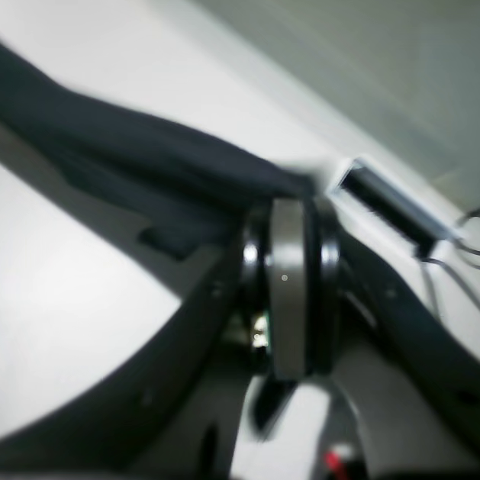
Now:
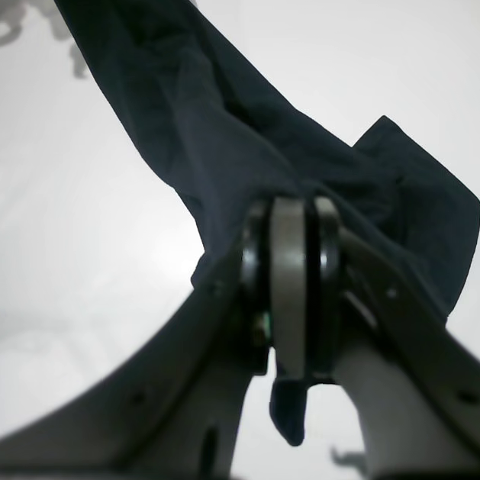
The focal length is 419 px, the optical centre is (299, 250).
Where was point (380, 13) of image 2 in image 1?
[202, 106]
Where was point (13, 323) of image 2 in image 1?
out of view
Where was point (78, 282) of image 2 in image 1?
out of view
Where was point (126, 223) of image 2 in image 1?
out of view
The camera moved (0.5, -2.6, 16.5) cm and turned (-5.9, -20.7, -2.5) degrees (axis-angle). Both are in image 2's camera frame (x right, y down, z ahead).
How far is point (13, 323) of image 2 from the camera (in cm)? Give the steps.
Match in image 1: out of view, so can't triangulate
Depth ~ 43.6 cm
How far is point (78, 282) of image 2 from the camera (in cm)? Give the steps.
Match in image 1: out of view, so can't triangulate
Depth ~ 43.8 cm
